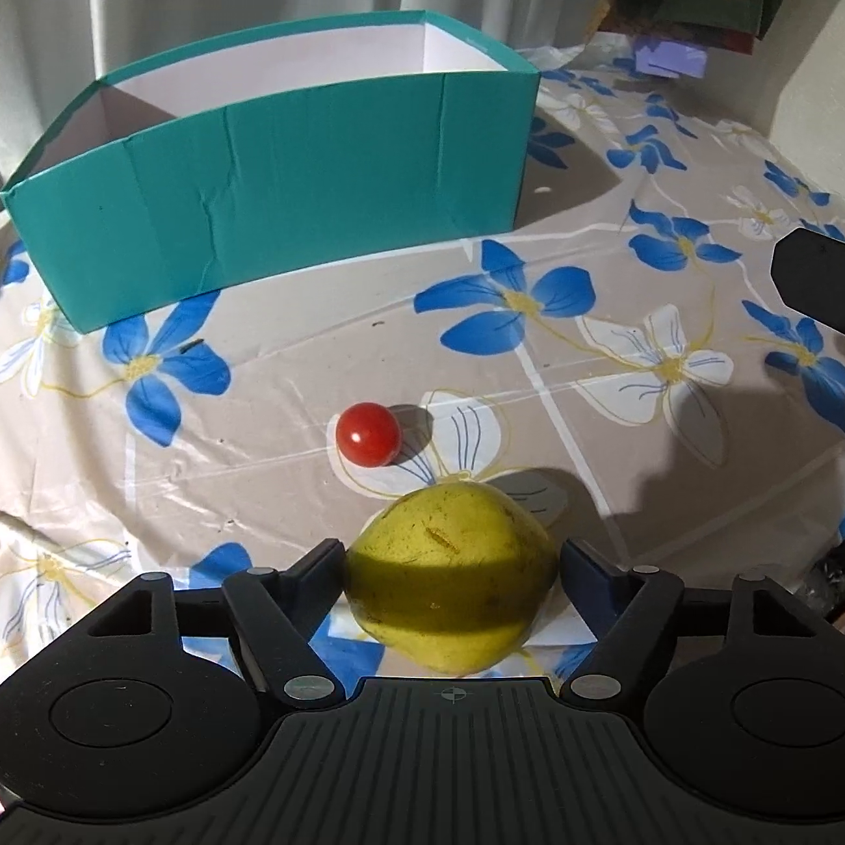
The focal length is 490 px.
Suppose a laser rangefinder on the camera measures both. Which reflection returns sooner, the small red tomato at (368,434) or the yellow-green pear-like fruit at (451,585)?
The yellow-green pear-like fruit

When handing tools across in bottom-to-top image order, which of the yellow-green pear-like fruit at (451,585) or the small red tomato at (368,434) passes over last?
The small red tomato

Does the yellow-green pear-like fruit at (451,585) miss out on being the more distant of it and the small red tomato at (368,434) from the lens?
Yes

